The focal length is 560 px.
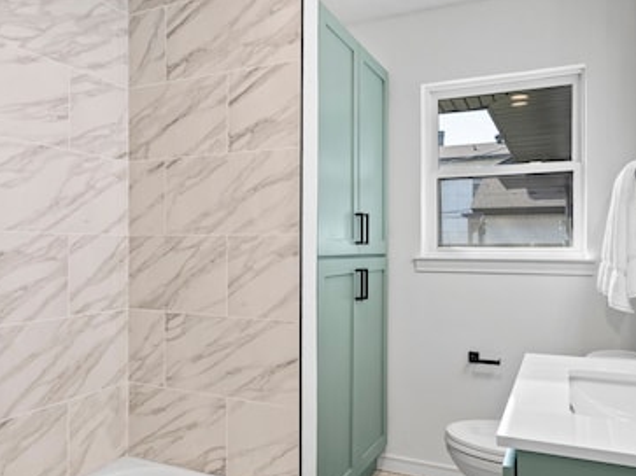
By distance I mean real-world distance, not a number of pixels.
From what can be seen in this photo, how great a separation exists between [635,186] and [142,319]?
1.92m

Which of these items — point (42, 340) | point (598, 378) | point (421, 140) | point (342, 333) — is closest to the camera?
point (598, 378)

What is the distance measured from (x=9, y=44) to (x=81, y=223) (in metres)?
0.62

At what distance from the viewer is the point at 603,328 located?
2.50 meters

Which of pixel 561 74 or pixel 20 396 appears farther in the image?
pixel 561 74

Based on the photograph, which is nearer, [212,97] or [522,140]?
[212,97]

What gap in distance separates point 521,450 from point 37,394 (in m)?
1.54

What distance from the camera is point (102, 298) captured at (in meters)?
2.12

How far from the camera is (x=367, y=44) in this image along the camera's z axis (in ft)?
9.95

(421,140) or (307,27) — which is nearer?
(307,27)

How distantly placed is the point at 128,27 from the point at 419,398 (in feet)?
7.13

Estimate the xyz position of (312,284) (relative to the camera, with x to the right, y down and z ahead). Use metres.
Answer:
(-0.02, 0.16, 1.98)

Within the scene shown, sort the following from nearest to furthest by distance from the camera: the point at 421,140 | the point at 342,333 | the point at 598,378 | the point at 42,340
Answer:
1. the point at 598,378
2. the point at 42,340
3. the point at 342,333
4. the point at 421,140

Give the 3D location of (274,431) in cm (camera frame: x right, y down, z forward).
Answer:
(-15, 67, 195)

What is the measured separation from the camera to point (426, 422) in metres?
2.84

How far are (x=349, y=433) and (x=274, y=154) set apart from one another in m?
1.29

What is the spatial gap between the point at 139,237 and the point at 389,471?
1.77m

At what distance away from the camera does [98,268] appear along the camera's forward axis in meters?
2.11

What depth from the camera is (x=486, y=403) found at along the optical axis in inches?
107

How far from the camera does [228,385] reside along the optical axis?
2040mm

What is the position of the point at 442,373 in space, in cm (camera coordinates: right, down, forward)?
(63, 68, 280)

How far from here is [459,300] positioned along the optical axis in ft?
9.06

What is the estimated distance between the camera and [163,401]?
2.16 m
